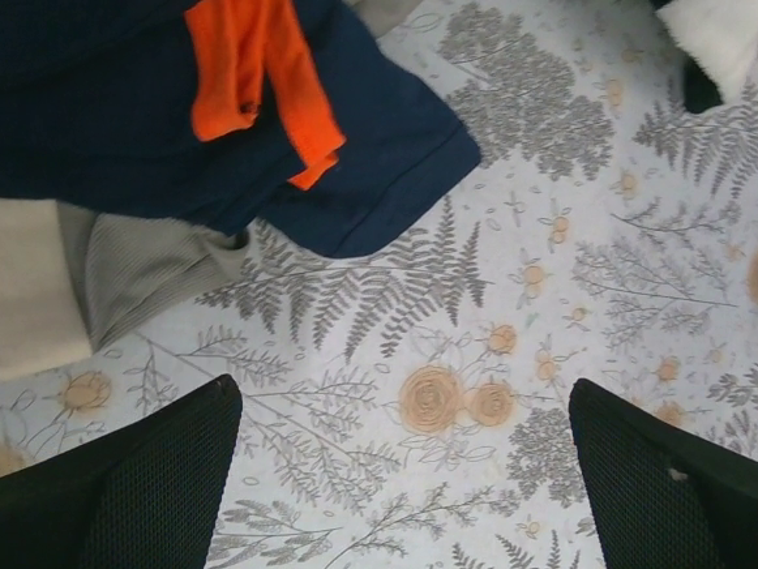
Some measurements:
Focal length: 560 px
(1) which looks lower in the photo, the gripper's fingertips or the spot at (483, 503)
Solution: The spot at (483, 503).
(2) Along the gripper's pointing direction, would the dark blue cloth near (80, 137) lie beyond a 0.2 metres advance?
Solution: No.
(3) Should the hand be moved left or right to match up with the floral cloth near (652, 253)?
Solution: Right.
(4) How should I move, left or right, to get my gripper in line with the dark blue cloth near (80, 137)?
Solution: Left.
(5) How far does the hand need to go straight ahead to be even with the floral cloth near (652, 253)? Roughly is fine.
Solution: 0.20 metres.
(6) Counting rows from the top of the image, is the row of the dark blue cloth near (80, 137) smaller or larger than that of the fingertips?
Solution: Smaller.
